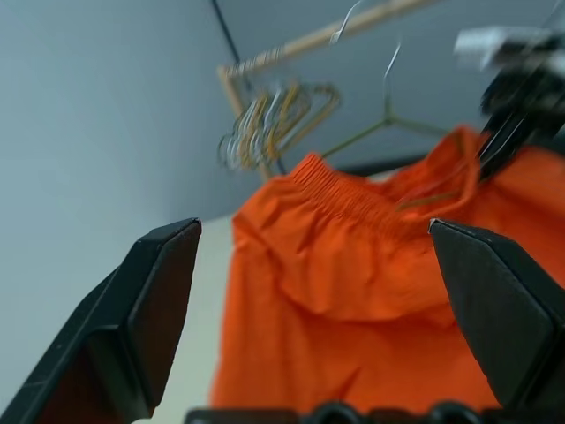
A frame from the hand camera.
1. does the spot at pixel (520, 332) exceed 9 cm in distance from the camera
No
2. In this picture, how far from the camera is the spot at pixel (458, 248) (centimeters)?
9.2 cm
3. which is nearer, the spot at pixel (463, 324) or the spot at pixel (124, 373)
The spot at pixel (124, 373)
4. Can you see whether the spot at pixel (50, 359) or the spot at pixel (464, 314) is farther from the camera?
The spot at pixel (464, 314)
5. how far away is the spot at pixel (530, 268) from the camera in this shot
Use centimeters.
7.1 cm
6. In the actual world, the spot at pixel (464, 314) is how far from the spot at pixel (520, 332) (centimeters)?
2.2 cm
